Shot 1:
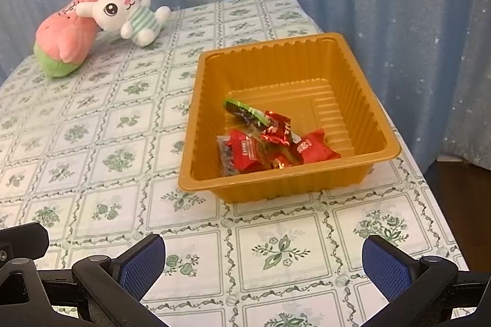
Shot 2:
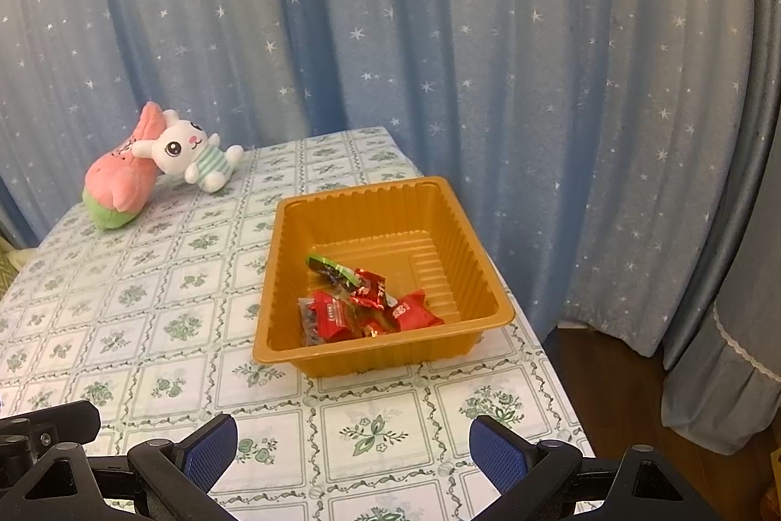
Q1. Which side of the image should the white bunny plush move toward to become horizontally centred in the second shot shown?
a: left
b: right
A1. b: right

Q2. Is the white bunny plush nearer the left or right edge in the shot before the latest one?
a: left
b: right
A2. a: left

